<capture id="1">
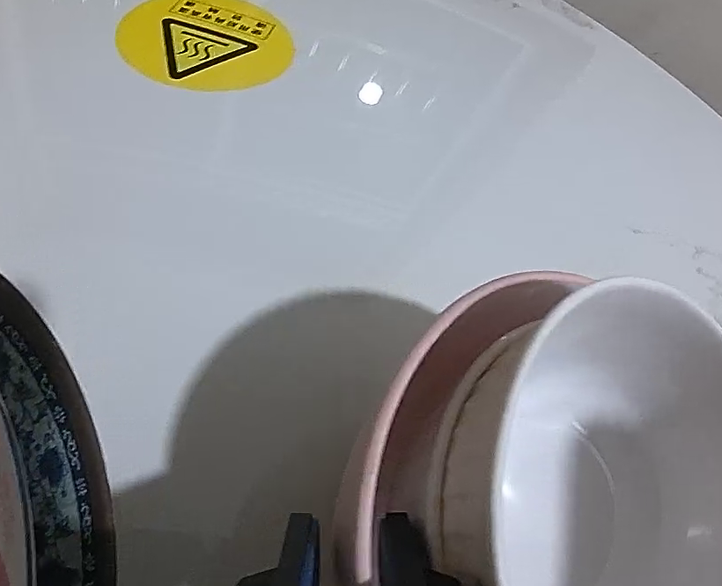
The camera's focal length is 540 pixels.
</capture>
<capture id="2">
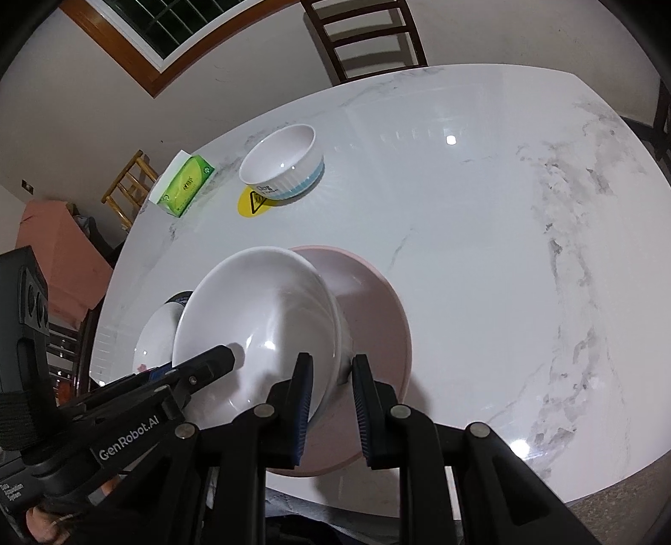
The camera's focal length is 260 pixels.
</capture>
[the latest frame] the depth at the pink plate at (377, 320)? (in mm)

150mm

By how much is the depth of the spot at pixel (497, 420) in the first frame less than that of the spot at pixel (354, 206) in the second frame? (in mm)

194mm

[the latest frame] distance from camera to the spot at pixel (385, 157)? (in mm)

310mm

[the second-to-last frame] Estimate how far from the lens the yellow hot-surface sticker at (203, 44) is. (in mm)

260mm

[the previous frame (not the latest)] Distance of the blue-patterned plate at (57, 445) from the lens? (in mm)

127mm

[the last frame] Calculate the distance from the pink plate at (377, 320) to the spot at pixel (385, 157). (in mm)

242mm

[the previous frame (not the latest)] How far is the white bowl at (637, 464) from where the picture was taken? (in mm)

153mm

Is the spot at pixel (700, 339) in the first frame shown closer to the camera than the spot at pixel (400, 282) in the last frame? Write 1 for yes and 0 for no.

1

